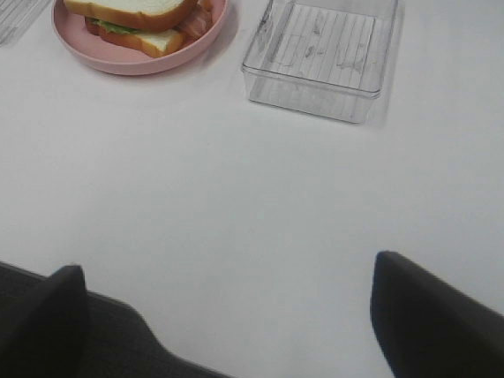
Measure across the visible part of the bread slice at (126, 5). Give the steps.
Actual size ≈ 14.4 cm
Endpoints: (65, 5), (195, 5)
Size in pixels = 195 - 65 = 130 px
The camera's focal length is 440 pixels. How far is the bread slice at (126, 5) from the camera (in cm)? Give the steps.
Distance from the camera = focal length * actual size / size in pixels = 440 * 14.4 / 130 = 48.7 cm
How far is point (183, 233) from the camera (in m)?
0.38
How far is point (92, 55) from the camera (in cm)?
50.0
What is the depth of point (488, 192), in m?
0.39
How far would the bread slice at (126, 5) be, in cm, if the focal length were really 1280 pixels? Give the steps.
Distance from the camera = focal length * actual size / size in pixels = 1280 * 14.4 / 130 = 141.8 cm
